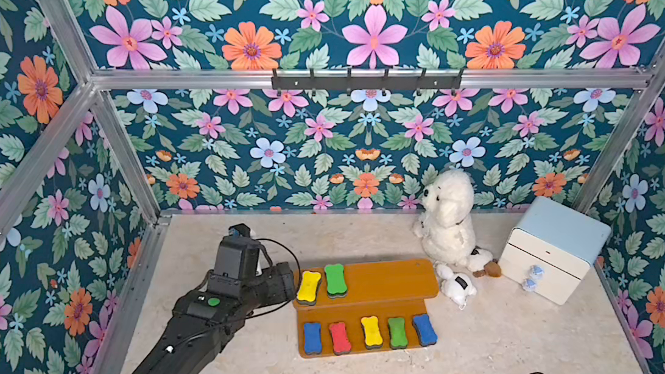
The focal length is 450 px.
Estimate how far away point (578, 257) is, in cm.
93.4
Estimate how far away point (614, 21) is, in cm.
88.0
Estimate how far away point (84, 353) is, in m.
0.975
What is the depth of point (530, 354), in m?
0.965
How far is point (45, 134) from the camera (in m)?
0.824
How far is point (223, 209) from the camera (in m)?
1.268
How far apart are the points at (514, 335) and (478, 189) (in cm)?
41.9
